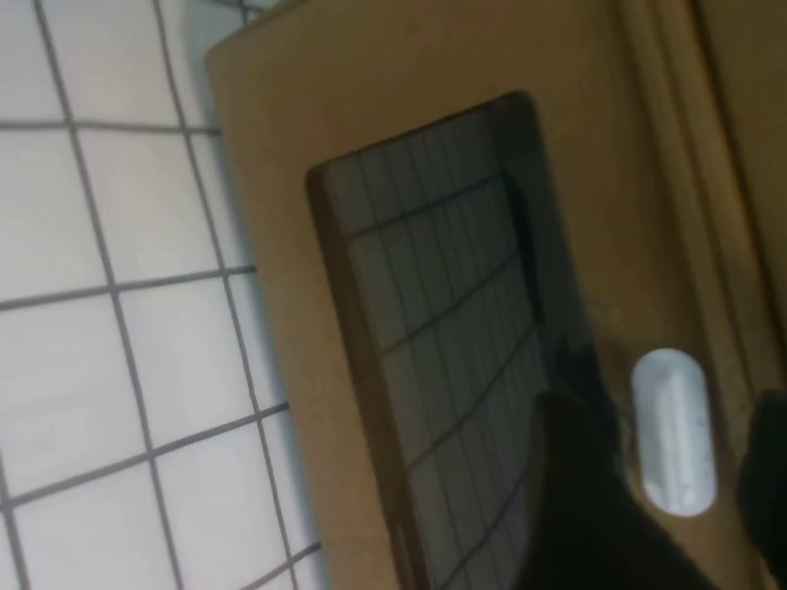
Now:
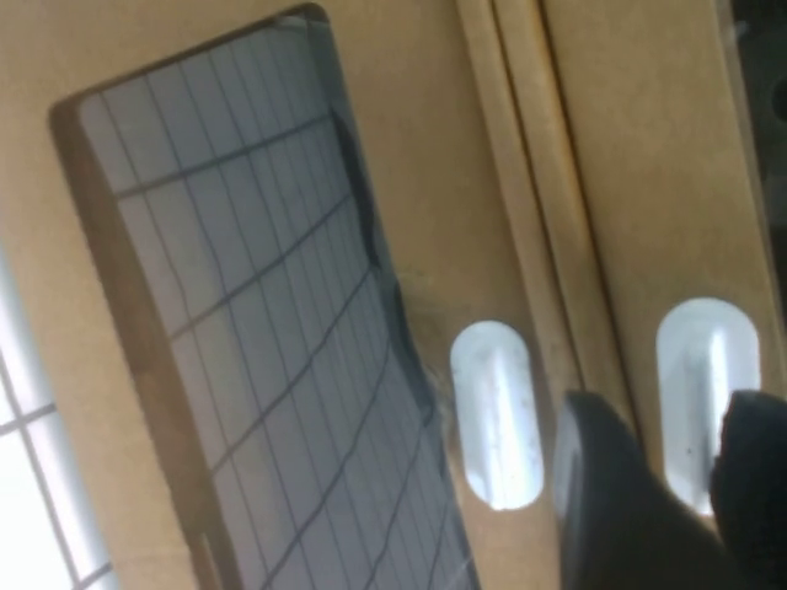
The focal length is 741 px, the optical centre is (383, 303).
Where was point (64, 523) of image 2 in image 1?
[285, 504]
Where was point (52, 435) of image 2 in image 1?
[281, 430]
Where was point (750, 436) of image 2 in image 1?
on the gripper
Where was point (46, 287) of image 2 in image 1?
[291, 308]
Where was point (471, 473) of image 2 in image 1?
[649, 482]
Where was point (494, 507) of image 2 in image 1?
[670, 513]
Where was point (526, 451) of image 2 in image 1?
[700, 465]
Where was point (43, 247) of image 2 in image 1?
[293, 276]
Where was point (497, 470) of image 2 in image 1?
[672, 479]
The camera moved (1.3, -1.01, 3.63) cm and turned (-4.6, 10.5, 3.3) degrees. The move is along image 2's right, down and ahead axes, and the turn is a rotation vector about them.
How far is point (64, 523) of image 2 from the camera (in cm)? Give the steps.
In image 1: (285, 504)
Lens distortion: small
Without the rotation = (285, 504) rotated by (4.6, -10.5, -3.3) degrees = (156, 457)
Shift in x = 156 - 64 = 92 px
Pixels from centre = 156 - 383 = -227 px
Depth = (focal length · move right - pixels from centre · move ahead) / shift = (741 · 1.3 - (-227) · 3.63) / 92 = (963.3 - (-824.01)) / 92 = 1787.31 / 92 = 19.4 cm
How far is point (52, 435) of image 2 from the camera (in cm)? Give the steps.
In image 1: (281, 430)
Lens distortion: small
Without the rotation = (281, 430) rotated by (4.6, -10.5, -3.3) degrees = (146, 383)
Shift in x = 146 - 52 = 94 px
Pixels from centre = 146 - 383 = -237 px
Depth = (focal length · move right - pixels from centre · move ahead) / shift = (741 · 1.3 - (-237) · 3.63) / 94 = (963.3 - (-860.31)) / 94 = 1823.61 / 94 = 19.4 cm
